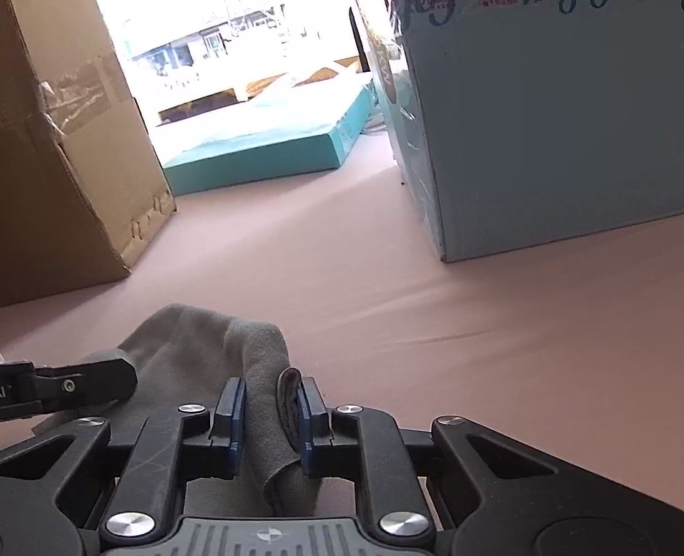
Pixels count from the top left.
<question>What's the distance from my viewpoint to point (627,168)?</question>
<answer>21.9 centimetres</answer>
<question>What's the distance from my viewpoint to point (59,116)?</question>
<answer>26.2 centimetres</answer>
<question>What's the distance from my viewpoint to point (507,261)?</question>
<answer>24.0 centimetres</answer>
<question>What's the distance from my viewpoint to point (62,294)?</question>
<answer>33.6 centimetres</answer>
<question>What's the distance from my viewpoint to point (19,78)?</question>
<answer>23.1 centimetres</answer>
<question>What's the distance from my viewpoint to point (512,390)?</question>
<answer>16.9 centimetres</answer>
